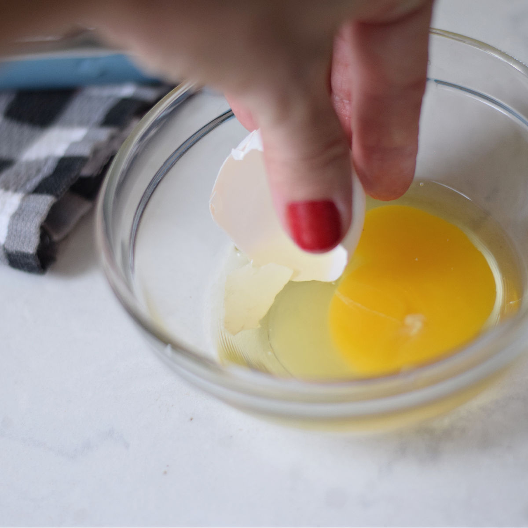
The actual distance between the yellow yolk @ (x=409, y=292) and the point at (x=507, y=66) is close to 2.5in.
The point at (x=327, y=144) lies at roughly 7.0in from the camera.
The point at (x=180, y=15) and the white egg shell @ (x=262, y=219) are 3.2in apart.
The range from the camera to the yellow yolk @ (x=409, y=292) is 9.0in.
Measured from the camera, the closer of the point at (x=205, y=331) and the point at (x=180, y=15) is the point at (x=180, y=15).
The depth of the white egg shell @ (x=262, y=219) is 8.9in.
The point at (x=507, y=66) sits 8.8in from the camera.
